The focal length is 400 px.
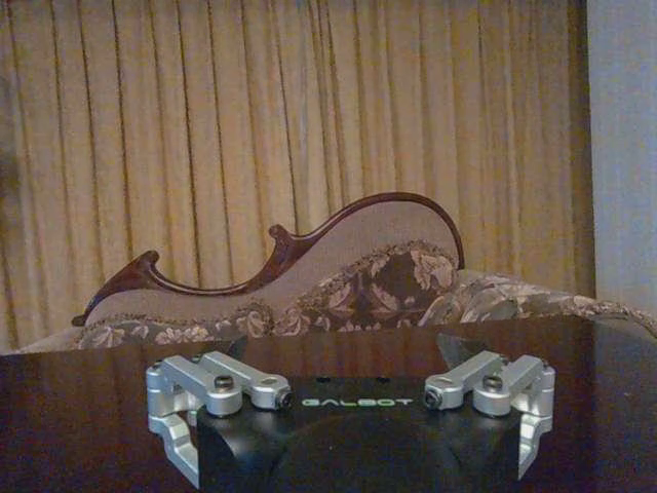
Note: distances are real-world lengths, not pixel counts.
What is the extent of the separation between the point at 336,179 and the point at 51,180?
156.7 cm

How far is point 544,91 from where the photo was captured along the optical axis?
229.5cm

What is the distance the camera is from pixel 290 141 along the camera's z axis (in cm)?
222.4

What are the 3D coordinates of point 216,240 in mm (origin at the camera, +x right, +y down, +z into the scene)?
(-605, -46, 2255)

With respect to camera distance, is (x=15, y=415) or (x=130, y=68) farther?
(x=130, y=68)

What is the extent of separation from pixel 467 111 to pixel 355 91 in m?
0.652

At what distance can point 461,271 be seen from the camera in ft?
5.188

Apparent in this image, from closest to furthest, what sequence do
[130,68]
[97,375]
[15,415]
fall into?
[15,415]
[97,375]
[130,68]

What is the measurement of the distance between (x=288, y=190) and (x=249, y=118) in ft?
1.481

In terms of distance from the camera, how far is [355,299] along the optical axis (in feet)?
4.852

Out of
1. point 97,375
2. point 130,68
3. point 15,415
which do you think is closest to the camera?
point 15,415

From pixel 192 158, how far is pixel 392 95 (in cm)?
117.8

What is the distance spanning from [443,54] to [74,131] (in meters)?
2.099

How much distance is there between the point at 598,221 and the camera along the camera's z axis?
1.914m

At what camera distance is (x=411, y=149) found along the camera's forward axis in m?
2.291

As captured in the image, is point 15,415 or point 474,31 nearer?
point 15,415

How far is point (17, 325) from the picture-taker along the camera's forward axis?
221.9 centimetres

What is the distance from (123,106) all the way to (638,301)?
268.1 cm

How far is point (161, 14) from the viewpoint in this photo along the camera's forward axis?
2.167 metres

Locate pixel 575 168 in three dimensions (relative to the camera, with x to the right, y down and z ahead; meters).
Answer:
(1.461, -0.465, 2.313)

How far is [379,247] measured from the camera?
167.4 cm

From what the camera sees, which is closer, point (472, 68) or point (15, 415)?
point (15, 415)

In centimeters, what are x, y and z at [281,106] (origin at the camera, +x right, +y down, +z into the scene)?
(-23.2, -78.7, 220.8)
